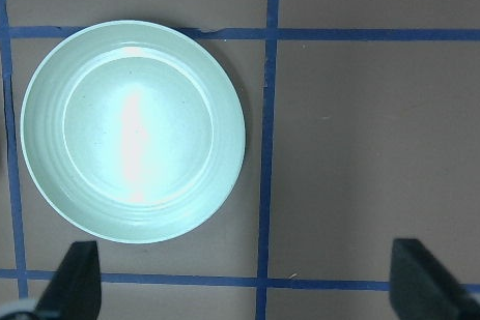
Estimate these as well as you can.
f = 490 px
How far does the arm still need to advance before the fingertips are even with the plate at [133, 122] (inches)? about 10.9 inches
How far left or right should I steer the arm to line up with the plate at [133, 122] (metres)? left by 0.086 metres
